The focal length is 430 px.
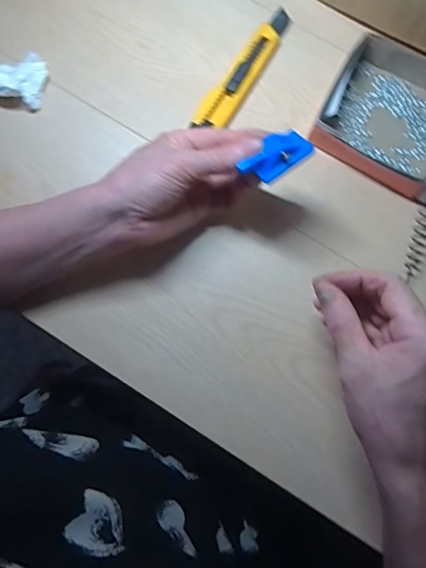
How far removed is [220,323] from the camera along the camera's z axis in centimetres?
38.7

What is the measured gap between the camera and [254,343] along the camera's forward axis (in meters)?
0.39

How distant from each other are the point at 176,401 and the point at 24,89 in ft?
1.03

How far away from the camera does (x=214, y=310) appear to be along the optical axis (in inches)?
15.32

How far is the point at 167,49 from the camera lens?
42.7 centimetres

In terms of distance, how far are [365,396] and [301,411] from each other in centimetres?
11.0

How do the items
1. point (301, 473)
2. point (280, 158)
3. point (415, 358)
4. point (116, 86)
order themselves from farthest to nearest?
point (116, 86), point (301, 473), point (280, 158), point (415, 358)

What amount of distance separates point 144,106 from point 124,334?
0.22 metres

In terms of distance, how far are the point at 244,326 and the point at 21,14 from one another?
38.0cm

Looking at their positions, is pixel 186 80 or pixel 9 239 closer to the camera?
pixel 9 239

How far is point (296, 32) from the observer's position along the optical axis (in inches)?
16.93

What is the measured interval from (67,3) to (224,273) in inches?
12.53

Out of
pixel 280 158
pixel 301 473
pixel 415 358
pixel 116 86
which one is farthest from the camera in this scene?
pixel 116 86

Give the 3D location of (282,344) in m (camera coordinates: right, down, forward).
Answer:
(0.062, 0.053, 0.384)

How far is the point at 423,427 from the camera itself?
10.35 inches

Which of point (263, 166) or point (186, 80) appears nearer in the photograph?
point (263, 166)

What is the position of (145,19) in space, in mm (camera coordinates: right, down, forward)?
(-70, -273, 431)

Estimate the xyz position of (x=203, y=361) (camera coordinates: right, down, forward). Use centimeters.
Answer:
(-0.7, 6.6, 38.1)

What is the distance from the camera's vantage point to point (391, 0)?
38.1cm

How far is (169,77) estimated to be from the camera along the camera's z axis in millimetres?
421

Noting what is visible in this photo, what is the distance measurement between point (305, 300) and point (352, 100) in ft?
0.68

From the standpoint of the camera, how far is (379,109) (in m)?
0.41

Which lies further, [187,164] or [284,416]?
[284,416]
